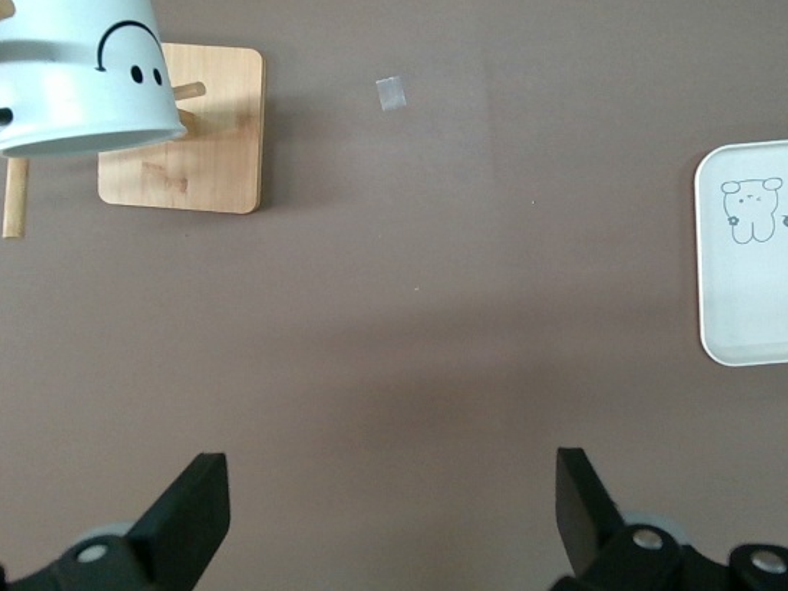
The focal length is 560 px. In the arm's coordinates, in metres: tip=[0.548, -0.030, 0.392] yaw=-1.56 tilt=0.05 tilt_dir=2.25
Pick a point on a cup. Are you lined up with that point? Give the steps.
Cup: at (71, 71)
Where the gripper would land: (438, 266)
Offset right in the image ≈ -0.169 m
Offset up in the image ≈ 0.140 m
Image right, in the arm's axes = (cos(yaw), sin(yaw)) = (cos(-1.56), sin(-1.56)) = (0.011, -1.000)
Image up, in the arm's axes = (-sin(yaw), cos(yaw)) = (1.000, 0.011)
Move = offset right * image right + offset up * image up = -0.169 * (0.011, -1.000) + 0.140 * (1.000, 0.011) = (0.138, 0.171) m
New position = tip + move = (0.548, -0.030) + (0.138, 0.171) = (0.686, 0.141) m
Length of the move = sqrt(0.138^2 + 0.171^2) = 0.220 m
Lined up (within 0.02 m)? 0.220 >= 0.02, so no
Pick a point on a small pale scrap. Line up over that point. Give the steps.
Small pale scrap: at (392, 96)
Where the gripper would land: (438, 266)
Offset right in the image ≈ -0.042 m
Offset up in the image ≈ 0.167 m
Image right, in the arm's axes = (cos(yaw), sin(yaw)) = (cos(-1.56), sin(-1.56)) = (0.011, -1.000)
Image up, in the arm's axes = (-sin(yaw), cos(yaw)) = (1.000, 0.011)
Move = offset right * image right + offset up * image up = -0.042 * (0.011, -1.000) + 0.167 * (1.000, 0.011) = (0.167, 0.044) m
New position = tip + move = (0.548, -0.030) + (0.167, 0.044) = (0.715, 0.014) m
Length of the move = sqrt(0.167^2 + 0.044^2) = 0.173 m
Lined up already (within 0.02 m)? 0.173 >= 0.02, so no
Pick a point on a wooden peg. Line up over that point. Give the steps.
Wooden peg: at (16, 175)
Where the gripper would land: (438, 266)
Offset right in the image ≈ -0.239 m
Offset up in the image ≈ 0.092 m
Image right, in the arm's axes = (cos(yaw), sin(yaw)) = (cos(-1.56), sin(-1.56)) = (0.011, -1.000)
Image up, in the arm's axes = (-sin(yaw), cos(yaw)) = (1.000, 0.011)
Move = offset right * image right + offset up * image up = -0.239 * (0.011, -1.000) + 0.092 * (1.000, 0.011) = (0.089, 0.240) m
New position = tip + move = (0.548, -0.030) + (0.089, 0.240) = (0.637, 0.210) m
Length of the move = sqrt(0.089^2 + 0.240^2) = 0.256 m
Lined up already (within 0.02 m)? 0.256 >= 0.02, so no
